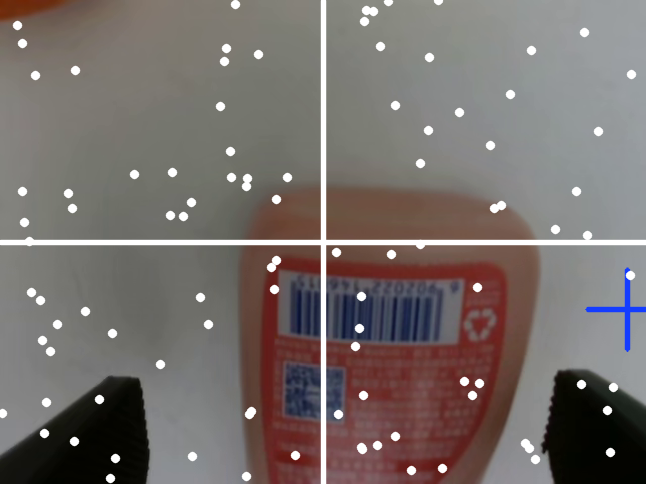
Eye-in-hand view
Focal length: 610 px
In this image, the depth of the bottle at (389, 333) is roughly 10 centimetres.
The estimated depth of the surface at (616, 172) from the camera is 13 centimetres.
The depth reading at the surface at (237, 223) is 13 centimetres.
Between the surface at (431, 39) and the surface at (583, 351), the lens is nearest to the surface at (431, 39).
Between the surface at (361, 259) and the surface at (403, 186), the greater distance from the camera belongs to the surface at (403, 186).
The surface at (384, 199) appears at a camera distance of 12 centimetres.
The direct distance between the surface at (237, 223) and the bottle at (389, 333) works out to 5 centimetres.
